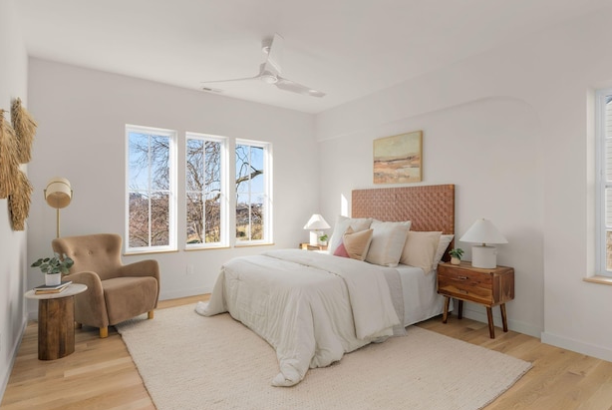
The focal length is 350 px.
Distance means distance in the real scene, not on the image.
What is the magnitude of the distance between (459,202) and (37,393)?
13.3 ft

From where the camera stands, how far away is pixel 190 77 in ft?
14.0

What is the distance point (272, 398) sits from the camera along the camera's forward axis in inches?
87.3

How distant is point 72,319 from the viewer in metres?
2.92

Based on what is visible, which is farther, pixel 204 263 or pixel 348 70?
pixel 204 263

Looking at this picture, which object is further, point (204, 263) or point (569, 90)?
point (204, 263)

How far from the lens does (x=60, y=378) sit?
250 centimetres

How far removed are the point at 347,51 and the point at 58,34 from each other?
8.89ft

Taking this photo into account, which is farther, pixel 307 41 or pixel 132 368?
pixel 307 41

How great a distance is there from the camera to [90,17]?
9.56 feet

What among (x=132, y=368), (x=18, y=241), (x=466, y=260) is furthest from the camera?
(x=466, y=260)

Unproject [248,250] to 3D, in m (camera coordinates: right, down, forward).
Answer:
(-0.86, 0.69, 5.21)

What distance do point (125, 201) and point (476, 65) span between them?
428cm

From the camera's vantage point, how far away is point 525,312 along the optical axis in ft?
10.9

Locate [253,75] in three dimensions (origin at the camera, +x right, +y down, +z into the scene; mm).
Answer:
(-624, -1549, 4168)

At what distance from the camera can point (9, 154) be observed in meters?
2.32

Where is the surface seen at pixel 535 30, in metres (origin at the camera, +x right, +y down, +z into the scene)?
(2.05, -1.55, 3.08)

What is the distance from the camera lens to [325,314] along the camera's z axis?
9.11 feet

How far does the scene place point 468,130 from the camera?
3.83 m

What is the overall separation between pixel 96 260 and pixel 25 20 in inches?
90.0

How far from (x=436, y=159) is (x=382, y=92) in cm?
123

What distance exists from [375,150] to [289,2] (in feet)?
8.56

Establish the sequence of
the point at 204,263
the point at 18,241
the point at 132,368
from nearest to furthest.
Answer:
the point at 132,368 → the point at 18,241 → the point at 204,263
